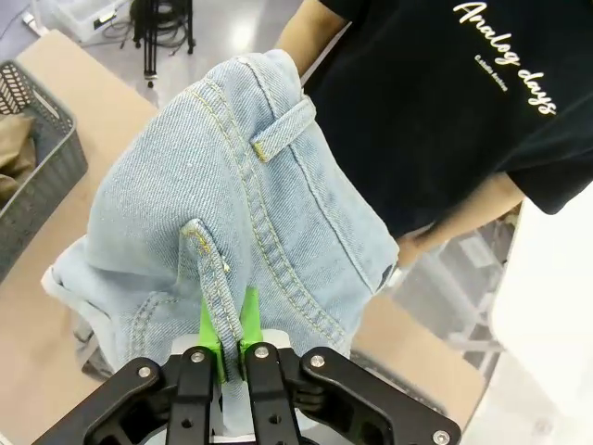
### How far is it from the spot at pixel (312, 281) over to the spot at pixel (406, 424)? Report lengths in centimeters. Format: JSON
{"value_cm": 9.6}

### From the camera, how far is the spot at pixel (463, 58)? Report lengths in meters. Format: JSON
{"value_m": 0.299}

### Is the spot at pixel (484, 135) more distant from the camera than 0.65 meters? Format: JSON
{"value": false}

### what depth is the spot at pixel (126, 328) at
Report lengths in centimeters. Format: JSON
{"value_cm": 14.6}

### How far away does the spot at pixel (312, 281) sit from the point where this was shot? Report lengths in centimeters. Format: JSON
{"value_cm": 16.3}

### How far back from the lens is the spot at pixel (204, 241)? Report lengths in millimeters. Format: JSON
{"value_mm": 115}

